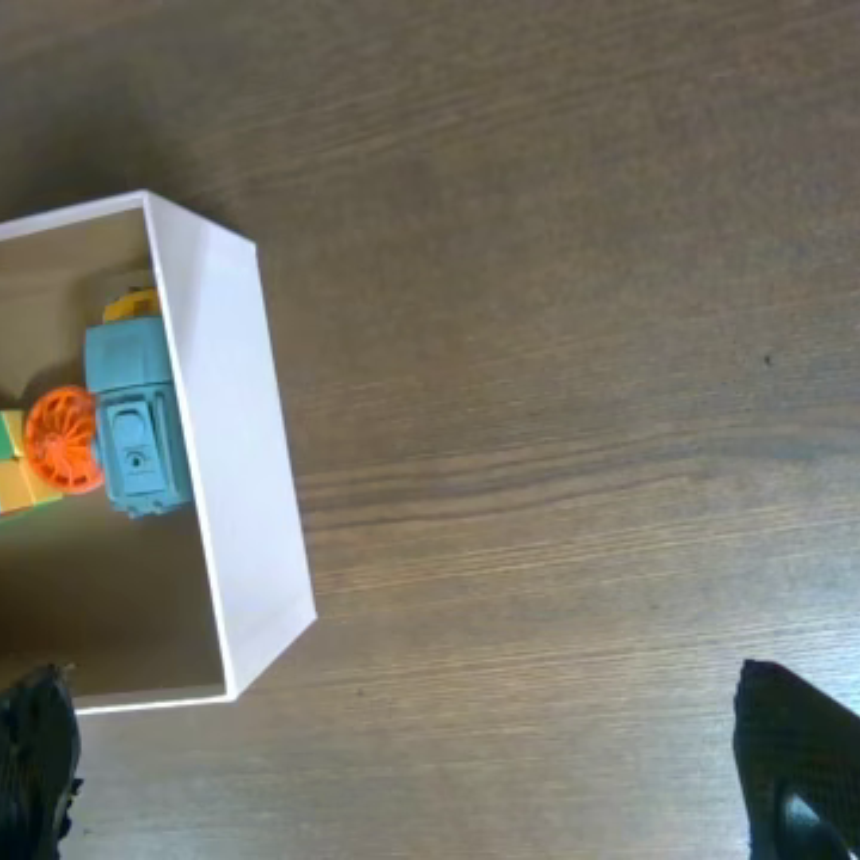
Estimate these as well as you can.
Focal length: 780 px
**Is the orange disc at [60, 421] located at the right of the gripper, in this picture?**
no

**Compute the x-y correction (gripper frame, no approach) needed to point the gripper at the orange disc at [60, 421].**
left: 0.156 m, then down: 0.079 m

